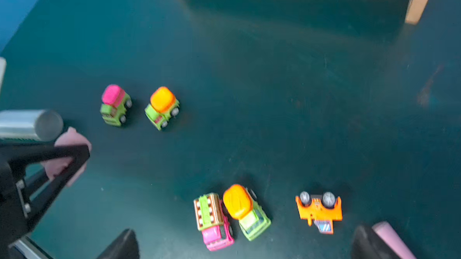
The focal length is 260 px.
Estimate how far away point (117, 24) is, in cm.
50.0
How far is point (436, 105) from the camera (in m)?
0.283
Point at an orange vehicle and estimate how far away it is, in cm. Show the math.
Location: (320, 209)
Edges: (299, 212), (342, 213)
Size in the image = sqrt((342 - 299)^2 + (213 - 212)^2) = 43 px
Real size: about 4.0 cm
Depth = focal length * real size / size in the image = 260 * 4.0 / 43 = 24.2 cm
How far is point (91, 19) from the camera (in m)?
0.532
